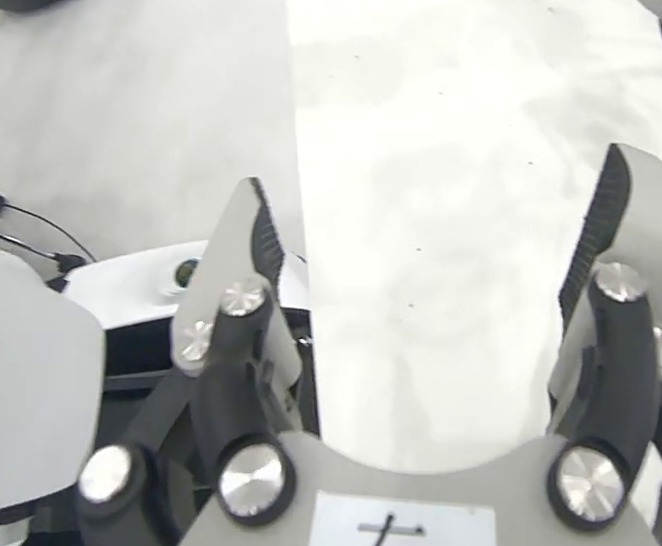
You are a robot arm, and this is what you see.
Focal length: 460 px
Input: Less than 200 millimeters between the lens and the surface at (357, 32)?
A: No
B: Yes
Output: A
Input: Can you see whether the surface at (221, 153) or the surface at (627, 129) is farther from the camera?
A: the surface at (221, 153)
B: the surface at (627, 129)
Output: A
Input: Of the two, the surface at (0, 63) and the surface at (657, 62), which is closest to the camera?
A: the surface at (0, 63)
B: the surface at (657, 62)
Output: B
Input: How far are the surface at (375, 415) and the surface at (627, 129) from each other?
A: 167 millimeters
B: 272 millimeters
C: 445 millimeters
D: 727 millimeters
Output: B
Input: Please tell me the depth of the surface at (375, 415) as seen from the camera.
A: 1161 millimeters
B: 495 millimeters
C: 324 millimeters
D: 759 millimeters
Output: C
